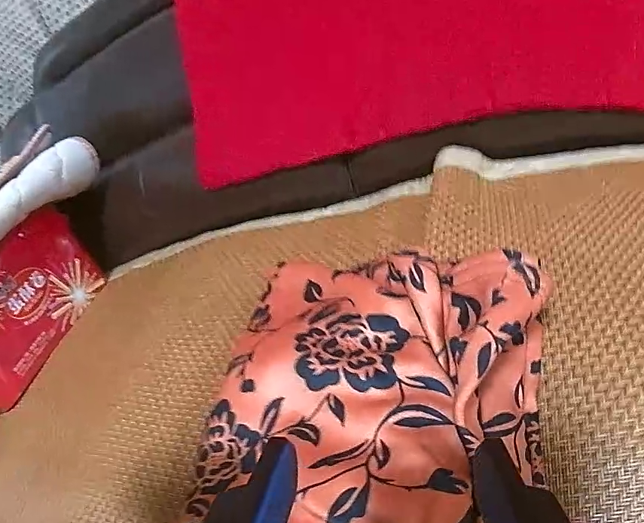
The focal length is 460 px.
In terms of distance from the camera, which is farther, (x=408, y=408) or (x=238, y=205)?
(x=238, y=205)

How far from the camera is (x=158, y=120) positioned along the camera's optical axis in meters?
0.691

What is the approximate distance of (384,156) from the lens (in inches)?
22.46

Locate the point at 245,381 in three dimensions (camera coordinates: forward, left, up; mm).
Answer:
(301, 52, -79)

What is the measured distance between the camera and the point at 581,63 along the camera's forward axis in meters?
0.449

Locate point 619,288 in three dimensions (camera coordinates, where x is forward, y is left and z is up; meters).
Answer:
(0.314, -0.236, -0.016)

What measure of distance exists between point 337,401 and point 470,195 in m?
0.297

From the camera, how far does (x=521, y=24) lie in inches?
18.30

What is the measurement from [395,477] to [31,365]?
0.577m

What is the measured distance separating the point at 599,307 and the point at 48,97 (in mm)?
1020

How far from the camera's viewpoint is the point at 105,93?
0.736m

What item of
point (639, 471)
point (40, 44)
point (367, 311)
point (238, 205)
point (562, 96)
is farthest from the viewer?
point (40, 44)

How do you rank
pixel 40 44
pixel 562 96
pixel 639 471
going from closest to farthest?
1. pixel 639 471
2. pixel 562 96
3. pixel 40 44

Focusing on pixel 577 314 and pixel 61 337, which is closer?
pixel 577 314

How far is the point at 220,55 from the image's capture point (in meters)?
0.609

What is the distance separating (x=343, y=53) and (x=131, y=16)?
0.438 metres

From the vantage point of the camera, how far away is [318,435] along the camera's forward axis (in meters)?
0.255

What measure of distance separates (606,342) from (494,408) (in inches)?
4.36

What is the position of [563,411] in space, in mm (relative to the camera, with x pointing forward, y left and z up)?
(258, -155, -94)

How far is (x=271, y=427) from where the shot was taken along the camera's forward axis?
0.273m

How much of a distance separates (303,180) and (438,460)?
1.487 ft

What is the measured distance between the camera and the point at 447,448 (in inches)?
8.68
